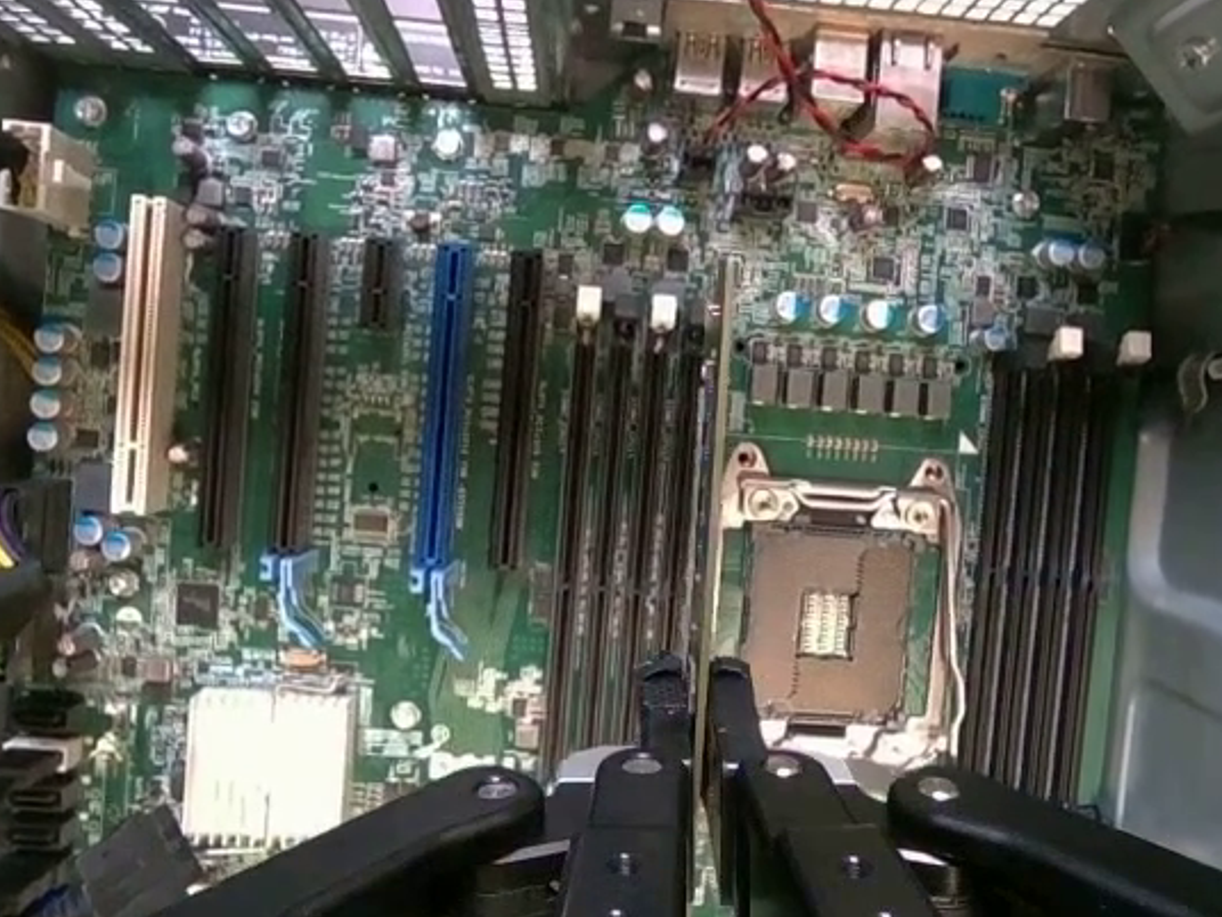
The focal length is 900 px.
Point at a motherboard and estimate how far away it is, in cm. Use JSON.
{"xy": [457, 409], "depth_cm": 25.3}
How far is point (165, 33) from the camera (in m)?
0.225
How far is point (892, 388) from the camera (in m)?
0.258
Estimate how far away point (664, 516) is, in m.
0.258
